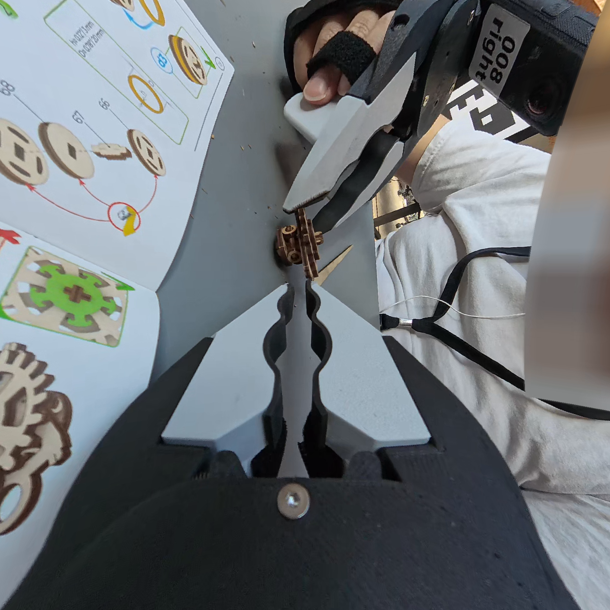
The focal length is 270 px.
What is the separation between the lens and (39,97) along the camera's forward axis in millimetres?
80

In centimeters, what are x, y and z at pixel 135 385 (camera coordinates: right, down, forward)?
(-4.8, 2.3, 7.6)

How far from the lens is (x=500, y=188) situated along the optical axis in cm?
35.2

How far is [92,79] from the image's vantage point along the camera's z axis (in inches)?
3.76

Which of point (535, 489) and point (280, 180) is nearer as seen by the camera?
point (280, 180)

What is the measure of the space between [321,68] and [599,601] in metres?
0.421

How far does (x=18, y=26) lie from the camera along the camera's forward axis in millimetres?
80

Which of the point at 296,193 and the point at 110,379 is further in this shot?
the point at 296,193

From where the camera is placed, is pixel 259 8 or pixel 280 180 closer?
pixel 280 180

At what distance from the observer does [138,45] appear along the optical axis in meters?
0.116

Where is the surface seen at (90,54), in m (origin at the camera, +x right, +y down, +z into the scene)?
(-0.075, -0.088, 0.097)

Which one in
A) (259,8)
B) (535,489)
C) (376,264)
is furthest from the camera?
(376,264)

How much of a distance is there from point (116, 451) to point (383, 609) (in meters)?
0.059

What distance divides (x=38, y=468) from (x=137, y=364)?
2.9 cm

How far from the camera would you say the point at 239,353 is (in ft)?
0.290

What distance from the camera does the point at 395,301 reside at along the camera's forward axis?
34.1cm

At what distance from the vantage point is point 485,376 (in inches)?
11.54

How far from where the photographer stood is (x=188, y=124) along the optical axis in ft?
0.428

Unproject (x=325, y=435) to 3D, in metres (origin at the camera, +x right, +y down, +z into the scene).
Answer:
(0.005, 0.035, 0.073)

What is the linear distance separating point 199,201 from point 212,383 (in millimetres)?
90

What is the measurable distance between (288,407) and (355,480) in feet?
0.343

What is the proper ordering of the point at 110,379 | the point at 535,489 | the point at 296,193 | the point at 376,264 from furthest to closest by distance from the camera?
the point at 376,264 > the point at 535,489 > the point at 296,193 > the point at 110,379

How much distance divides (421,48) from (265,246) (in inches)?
5.16
